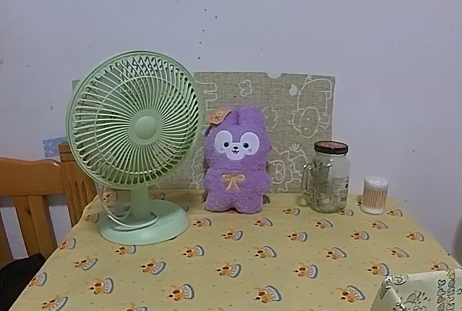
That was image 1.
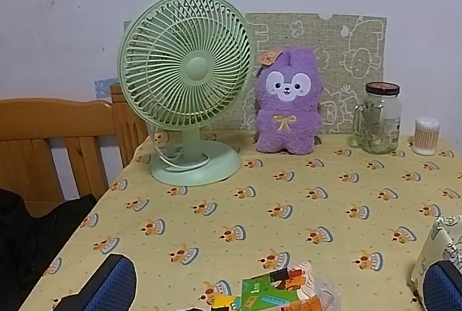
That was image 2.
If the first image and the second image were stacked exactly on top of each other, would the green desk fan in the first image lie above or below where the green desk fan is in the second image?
Below.
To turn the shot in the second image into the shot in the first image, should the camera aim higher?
Yes.
